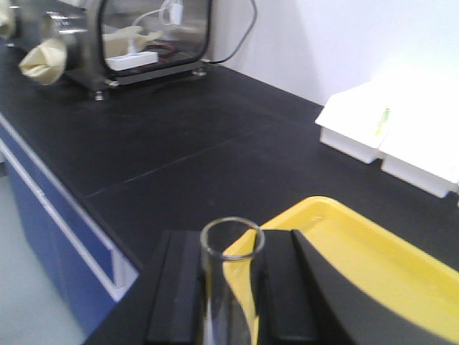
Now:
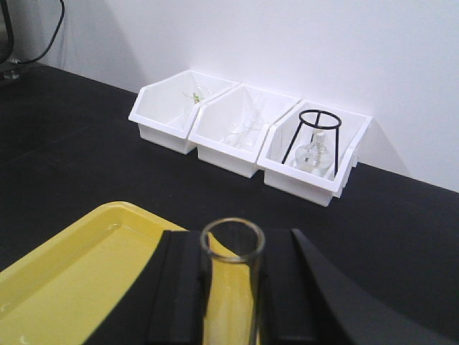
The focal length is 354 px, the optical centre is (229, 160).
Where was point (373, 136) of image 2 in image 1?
out of view
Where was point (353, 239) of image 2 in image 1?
out of view
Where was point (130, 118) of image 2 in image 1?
[317, 121]
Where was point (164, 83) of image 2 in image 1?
[351, 93]
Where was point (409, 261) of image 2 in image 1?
out of view
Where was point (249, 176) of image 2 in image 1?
[441, 196]
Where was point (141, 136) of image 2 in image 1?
[321, 140]
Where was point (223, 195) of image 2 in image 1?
[415, 209]
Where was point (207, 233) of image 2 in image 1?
on the gripper
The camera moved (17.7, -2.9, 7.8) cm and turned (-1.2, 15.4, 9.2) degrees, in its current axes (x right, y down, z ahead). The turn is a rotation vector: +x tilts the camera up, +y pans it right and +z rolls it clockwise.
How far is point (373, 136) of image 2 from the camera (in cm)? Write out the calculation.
Match in image 1: out of view, so can't triangulate
Estimated depth ≈ 76.7 cm
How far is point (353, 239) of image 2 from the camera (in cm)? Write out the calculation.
Match in image 1: out of view, so can't triangulate
Estimated depth ≈ 58.6 cm
